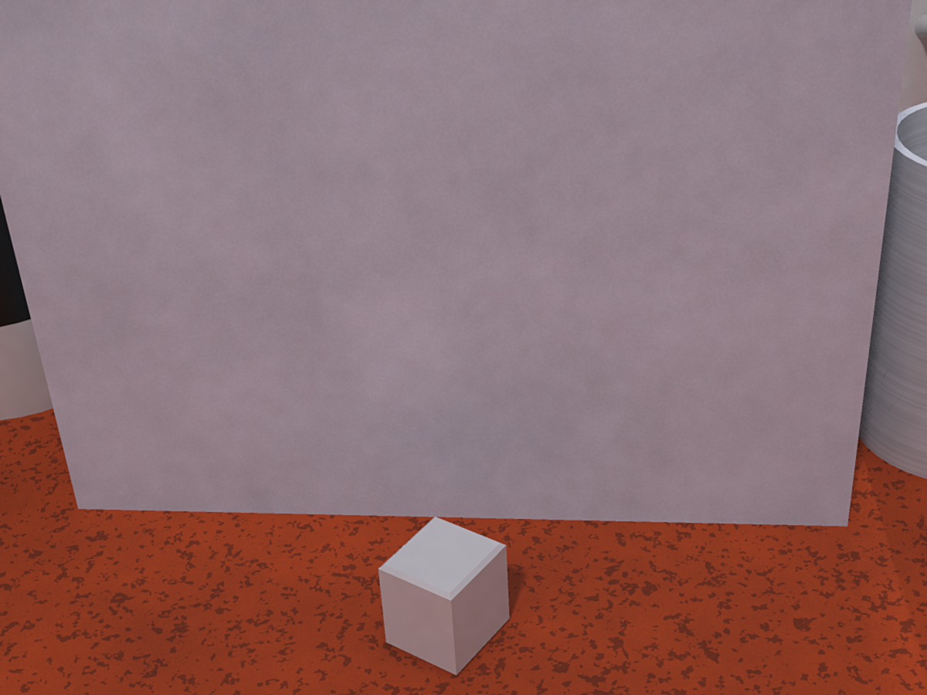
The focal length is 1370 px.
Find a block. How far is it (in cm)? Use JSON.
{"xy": [445, 594], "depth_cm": 38.4}
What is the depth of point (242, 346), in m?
0.43
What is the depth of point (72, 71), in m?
0.39
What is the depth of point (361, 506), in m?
0.46
